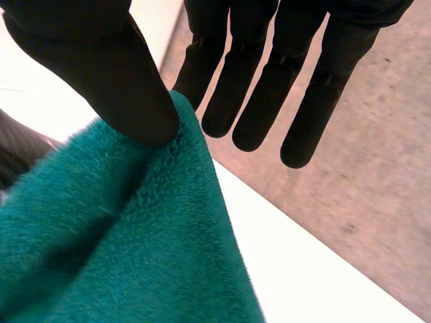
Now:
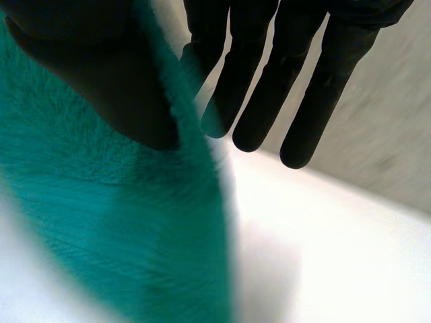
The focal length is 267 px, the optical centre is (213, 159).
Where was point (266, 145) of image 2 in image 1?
[259, 188]
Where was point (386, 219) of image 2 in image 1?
[330, 275]
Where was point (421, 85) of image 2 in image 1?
[385, 176]
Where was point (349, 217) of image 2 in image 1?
[296, 267]
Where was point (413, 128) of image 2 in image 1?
[374, 207]
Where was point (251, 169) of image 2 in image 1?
[236, 210]
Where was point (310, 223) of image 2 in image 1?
[261, 265]
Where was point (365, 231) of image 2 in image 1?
[302, 281]
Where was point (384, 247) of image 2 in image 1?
[310, 297]
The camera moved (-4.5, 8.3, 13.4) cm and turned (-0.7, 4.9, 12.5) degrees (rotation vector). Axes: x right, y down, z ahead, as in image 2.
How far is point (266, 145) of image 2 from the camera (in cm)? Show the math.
Match in image 1: (259, 188)
Lens distortion: small
With the camera's turn undone = (259, 188) rotated by (0.7, -4.9, -12.5) degrees = (241, 176)
Disparity in y = 176 - 145 = 31 px
Pixels from centre = 176 - 159 = 17 px
Depth = (focal length · move down - pixels from centre · move ahead) / disparity = (267 · 8.3 - 17 · 13.4) / 31 = (2216.1 - 227.8) / 31 = 1988.3 / 31 = 64.1 cm
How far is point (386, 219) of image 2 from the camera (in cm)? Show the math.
Match in image 1: (330, 275)
Lens distortion: small
With the camera's turn undone = (330, 275) rotated by (0.7, -4.9, -12.5) degrees = (324, 243)
Disparity in x = 324 - 386 = -62 px
Pixels from centre = 324 - 213 = 111 px
Depth = (focal length · move right - pixels from centre · move ahead) / disparity = (267 · (-4.5) - 111 · 13.4) / (-62) = (-1201.5 - 1487.4) / (-62) = -2688.9 / (-62) = 43.4 cm
